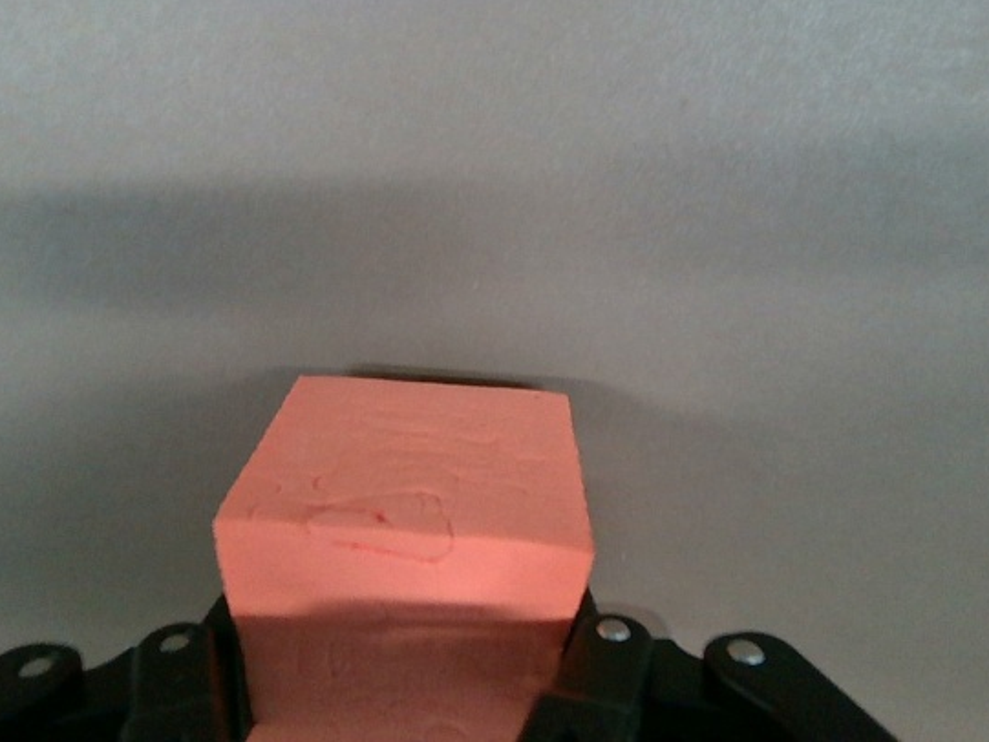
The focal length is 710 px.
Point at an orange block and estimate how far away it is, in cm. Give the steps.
Position in the image: (403, 530)
Edges: (218, 559), (591, 559)
Apparent size = 591 - 218 = 373 px
Real size ~ 6.1 cm
Distance from the camera = focal length * real size / apparent size = 710 * 6.1 / 373 = 11.6 cm
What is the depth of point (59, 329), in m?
0.175
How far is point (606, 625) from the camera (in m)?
0.114
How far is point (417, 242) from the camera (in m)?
0.162
